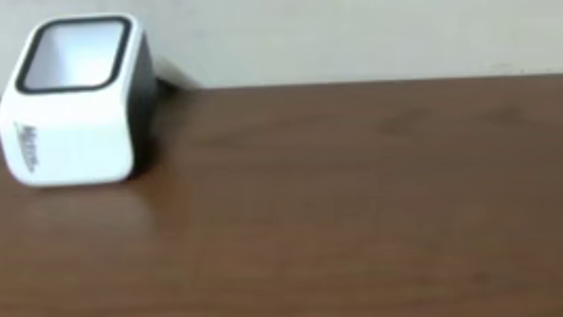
### Would pixel (156, 309) be farther from the viewpoint than pixel (108, 93)? True or false?
False.

### Which one is deeper in the image, pixel (236, 265) or pixel (72, 103)?
Pixel (72, 103).

### Between pixel (238, 255) and pixel (80, 45), what's closest to the camera?
Pixel (238, 255).

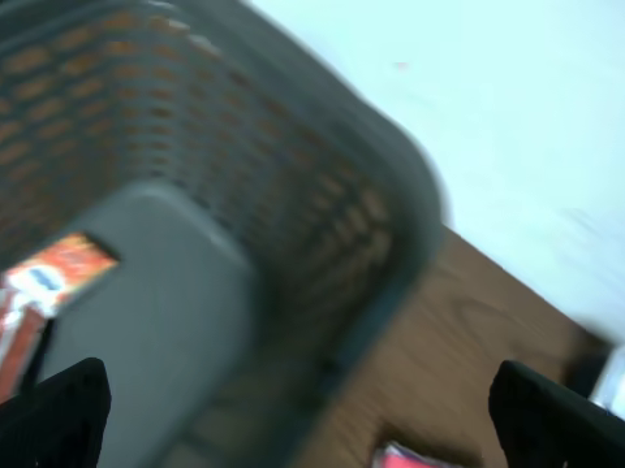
### Which one is deeper in the image, pixel (176, 433) or pixel (284, 265)?
Pixel (284, 265).

### Between pixel (529, 92) and pixel (86, 377), what's closest to the camera?
Pixel (86, 377).

